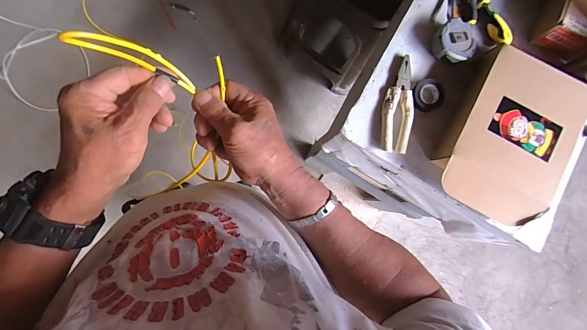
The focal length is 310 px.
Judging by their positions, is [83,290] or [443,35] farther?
[443,35]

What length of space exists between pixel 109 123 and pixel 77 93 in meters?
0.033

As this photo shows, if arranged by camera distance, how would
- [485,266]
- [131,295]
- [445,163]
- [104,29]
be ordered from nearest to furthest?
[131,295], [445,163], [104,29], [485,266]

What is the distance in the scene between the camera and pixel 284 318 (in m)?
0.202

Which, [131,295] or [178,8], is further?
[178,8]

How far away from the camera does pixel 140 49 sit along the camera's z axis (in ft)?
0.845

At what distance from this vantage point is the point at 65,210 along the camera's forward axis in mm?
239

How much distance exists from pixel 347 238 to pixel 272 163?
0.106m

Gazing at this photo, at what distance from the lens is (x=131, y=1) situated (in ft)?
4.076

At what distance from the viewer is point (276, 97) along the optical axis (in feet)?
4.569

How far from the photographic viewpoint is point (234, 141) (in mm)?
279

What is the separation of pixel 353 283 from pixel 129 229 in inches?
8.83

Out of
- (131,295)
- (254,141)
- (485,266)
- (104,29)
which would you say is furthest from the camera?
(485,266)

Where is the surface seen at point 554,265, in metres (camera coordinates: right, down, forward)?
(1.279, 0.492, 1.534)

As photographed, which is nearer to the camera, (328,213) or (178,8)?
(328,213)

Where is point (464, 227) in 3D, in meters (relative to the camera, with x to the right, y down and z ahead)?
(0.423, 0.155, 0.776)

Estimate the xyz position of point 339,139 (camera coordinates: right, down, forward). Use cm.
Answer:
(9.9, -5.6, 67.0)

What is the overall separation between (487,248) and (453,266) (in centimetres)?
18.7

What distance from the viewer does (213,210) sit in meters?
0.310

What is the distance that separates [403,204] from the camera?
3.199 ft

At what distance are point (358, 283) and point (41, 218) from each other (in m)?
0.277

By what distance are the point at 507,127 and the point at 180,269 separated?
2.038 feet

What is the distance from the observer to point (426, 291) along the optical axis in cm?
30.2
